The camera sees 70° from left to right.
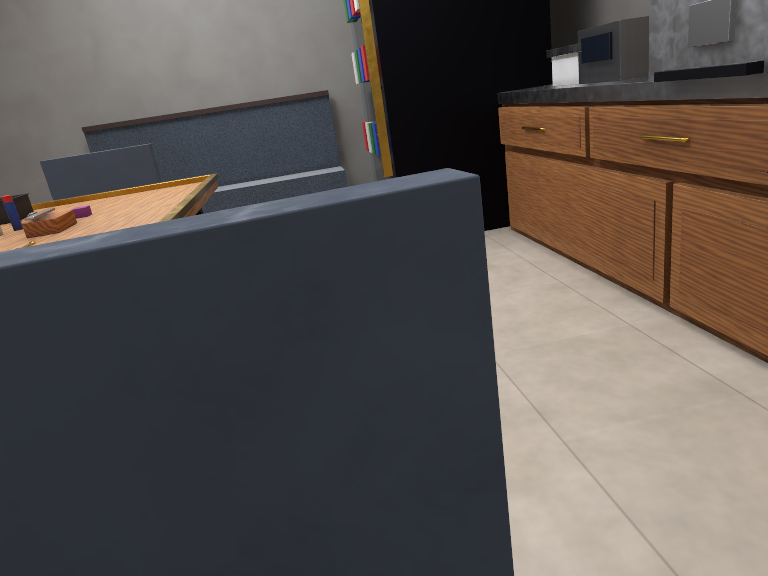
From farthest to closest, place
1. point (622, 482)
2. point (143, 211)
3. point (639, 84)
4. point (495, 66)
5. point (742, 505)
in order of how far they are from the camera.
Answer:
1. point (495, 66)
2. point (639, 84)
3. point (143, 211)
4. point (622, 482)
5. point (742, 505)

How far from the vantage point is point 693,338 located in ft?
6.76

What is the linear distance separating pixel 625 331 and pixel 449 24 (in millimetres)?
2306

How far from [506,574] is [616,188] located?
225.2cm

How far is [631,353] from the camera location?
202.3cm

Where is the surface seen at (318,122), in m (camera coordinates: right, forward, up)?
(-0.562, 4.715, 1.419)

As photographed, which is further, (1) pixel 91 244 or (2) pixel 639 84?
(2) pixel 639 84

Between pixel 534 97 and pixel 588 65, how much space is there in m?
0.35

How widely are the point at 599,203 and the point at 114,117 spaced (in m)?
3.91

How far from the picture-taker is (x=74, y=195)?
2.66m

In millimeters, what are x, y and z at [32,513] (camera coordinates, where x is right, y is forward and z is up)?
(-239, 374, -153)

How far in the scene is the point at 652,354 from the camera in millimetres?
1995

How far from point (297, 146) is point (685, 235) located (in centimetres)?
343.9

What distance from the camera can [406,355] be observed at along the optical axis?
1.359 ft

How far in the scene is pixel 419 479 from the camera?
1.478 ft

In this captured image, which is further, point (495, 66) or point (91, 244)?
point (495, 66)

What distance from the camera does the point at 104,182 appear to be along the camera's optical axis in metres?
2.66

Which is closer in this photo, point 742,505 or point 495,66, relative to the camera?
point 742,505

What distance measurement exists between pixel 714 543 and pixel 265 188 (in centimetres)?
393.6

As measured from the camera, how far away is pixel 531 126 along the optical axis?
313.3cm

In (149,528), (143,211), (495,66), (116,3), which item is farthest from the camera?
(116,3)

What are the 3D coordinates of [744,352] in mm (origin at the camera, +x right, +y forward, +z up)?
(1257, 1917, -225)

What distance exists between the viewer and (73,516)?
0.38 metres
